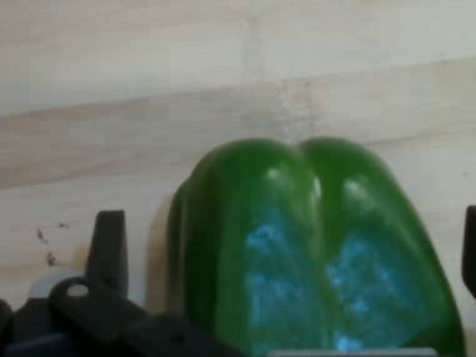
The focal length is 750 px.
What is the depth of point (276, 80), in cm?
25.0
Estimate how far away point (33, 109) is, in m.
0.248
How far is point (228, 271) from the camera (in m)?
0.174
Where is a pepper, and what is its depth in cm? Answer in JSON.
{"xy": [301, 250], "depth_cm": 17.3}
